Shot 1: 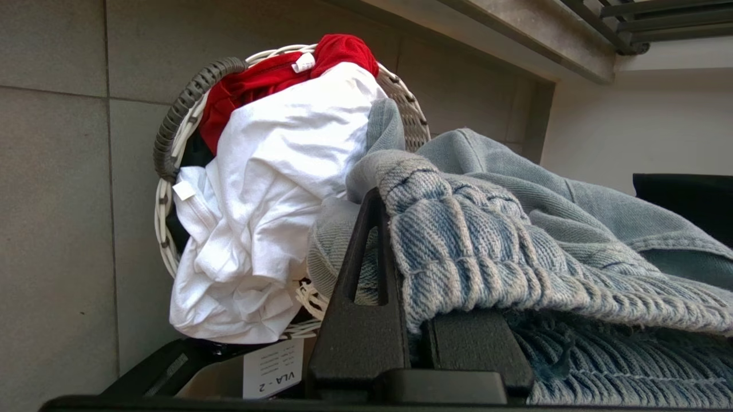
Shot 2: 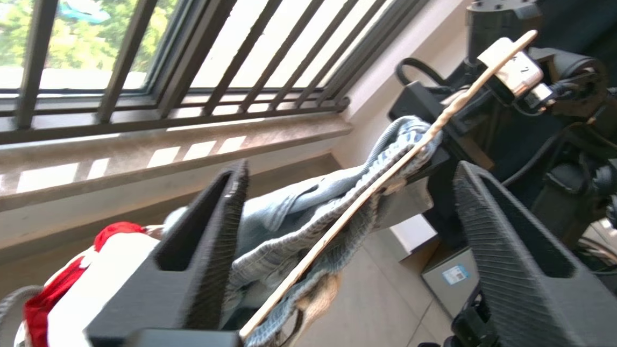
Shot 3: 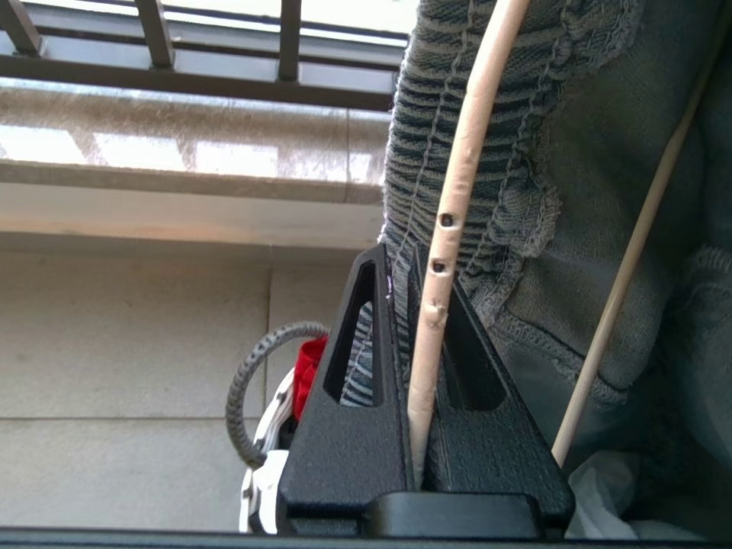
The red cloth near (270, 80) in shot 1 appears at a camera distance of 352 millimeters.
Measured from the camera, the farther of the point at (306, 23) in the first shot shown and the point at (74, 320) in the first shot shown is the point at (306, 23) in the first shot shown.
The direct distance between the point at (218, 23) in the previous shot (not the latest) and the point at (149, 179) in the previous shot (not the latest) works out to 393 millimeters.
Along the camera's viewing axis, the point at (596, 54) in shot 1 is 1031 millimeters out.
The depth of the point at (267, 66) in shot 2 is 939 millimeters.
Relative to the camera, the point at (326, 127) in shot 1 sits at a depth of 353 millimeters.
